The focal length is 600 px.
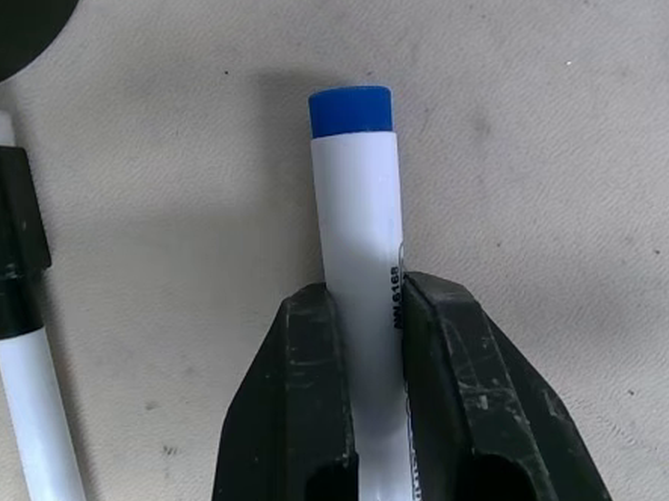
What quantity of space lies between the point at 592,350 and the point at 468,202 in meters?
0.04

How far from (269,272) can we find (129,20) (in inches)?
2.15

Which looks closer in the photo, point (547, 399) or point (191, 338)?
point (547, 399)

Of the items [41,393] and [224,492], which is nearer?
[224,492]

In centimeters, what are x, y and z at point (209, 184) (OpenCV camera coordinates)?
(-2.4, -1.2, 11.2)

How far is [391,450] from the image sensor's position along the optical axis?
9.9 centimetres

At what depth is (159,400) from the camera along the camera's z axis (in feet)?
0.40

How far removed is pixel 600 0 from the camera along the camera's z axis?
0.10 meters

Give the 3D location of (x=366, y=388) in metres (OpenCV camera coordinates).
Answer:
(0.005, 0.022, 0.096)

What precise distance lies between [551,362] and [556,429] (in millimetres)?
50

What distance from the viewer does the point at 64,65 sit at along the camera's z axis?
11.0cm

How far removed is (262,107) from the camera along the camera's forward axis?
0.11 m

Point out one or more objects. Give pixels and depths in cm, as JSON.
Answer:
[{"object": "blue-capped marker", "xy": [357, 246], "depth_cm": 9.4}, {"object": "black-capped marker", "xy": [12, 307], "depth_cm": 10.5}]

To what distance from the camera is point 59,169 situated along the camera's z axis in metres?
0.11

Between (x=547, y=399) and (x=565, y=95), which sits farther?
(x=565, y=95)

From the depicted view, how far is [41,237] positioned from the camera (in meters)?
0.11

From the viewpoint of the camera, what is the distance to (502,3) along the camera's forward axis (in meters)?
0.10

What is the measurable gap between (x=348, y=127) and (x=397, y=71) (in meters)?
0.02
